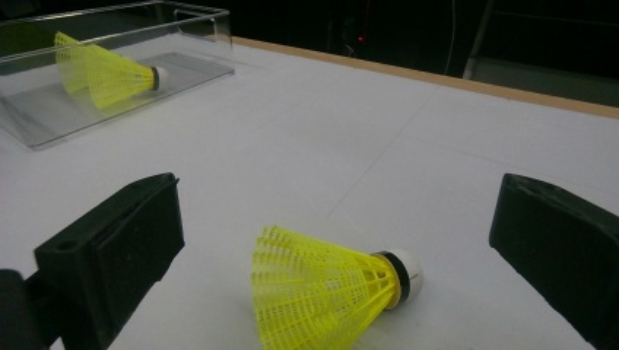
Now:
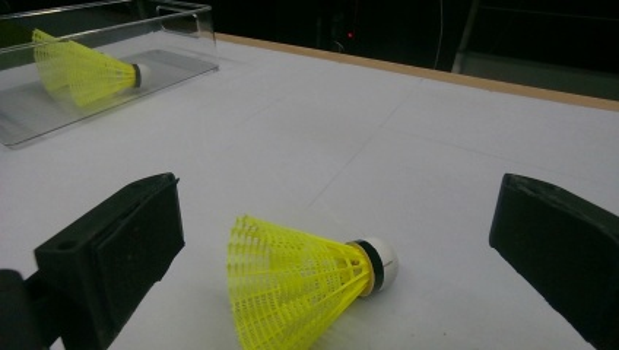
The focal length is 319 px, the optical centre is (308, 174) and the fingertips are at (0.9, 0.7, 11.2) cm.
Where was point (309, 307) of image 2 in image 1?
[333, 318]
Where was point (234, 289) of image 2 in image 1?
[258, 297]
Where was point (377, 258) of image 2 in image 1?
[403, 271]
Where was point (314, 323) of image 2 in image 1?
[338, 334]
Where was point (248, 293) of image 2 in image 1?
[272, 302]
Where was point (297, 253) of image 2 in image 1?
[322, 263]
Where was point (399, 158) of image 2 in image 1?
[418, 167]
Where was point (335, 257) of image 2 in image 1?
[362, 269]
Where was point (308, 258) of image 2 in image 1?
[333, 269]
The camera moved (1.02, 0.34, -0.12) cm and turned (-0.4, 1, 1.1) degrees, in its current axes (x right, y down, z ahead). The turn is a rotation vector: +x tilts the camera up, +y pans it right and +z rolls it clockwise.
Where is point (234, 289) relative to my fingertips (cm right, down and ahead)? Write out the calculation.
Match in image 1: (258, 297)
Lens distortion: small
Corrected for the turn = (258, 297) rotated by (0.4, -1, -1.1) degrees = (255, 296)
Disparity in x = 255 - 234 = 21 px
Pixels from centre = 255 - 308 = -53 px
Depth = (focal length * move right - pixels from centre * move ahead) / disparity = (319 * 1.02 - (-53) * (-0.12)) / 21 = (325.38 - 6.36) / 21 = 319.02 / 21 = 15.2 cm
Right of the camera = (x - centre x) * depth / focal length = (234 - 308) * 15.2 / 319 = -3.5 cm
Down from the camera = (y - centre y) * depth / focal length = (289 - 174) * 15.2 / 319 = 5.5 cm
From the fingertips = (right, down, depth) - fingertips = (-3.5, 5.5, 15.2) - (0.9, 0.7, 11.2) = (-4.4, 4.8, 4.0) cm
If I closed now, would that point be between the fingertips? no
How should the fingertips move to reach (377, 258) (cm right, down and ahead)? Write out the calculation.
Match in image 1: (403, 271)
Lens distortion: small
Corrected for the turn = (403, 271) rotated by (0.4, -1, -1.1) degrees = (399, 266)
Disparity in x = 399 - 377 = 22 px
Pixels from centre = 399 - 308 = 91 px
Depth = (focal length * move right - pixels from centre * move ahead) / disparity = (319 * 1.02 - 91 * (-0.12)) / 22 = (325.38 - (-10.92)) / 22 = 336.3 / 22 = 15.3 cm
Right of the camera = (x - centre x) * depth / focal length = (377 - 308) * 15.3 / 319 = 3.3 cm
Down from the camera = (y - centre y) * depth / focal length = (258 - 174) * 15.3 / 319 = 4.0 cm
From the fingertips = (right, down, depth) - fingertips = (3.3, 4.0, 15.3) - (0.9, 0.7, 11.2) = (2.4, 3.3, 4.1) cm
If I closed now, would that point be between the fingertips? no
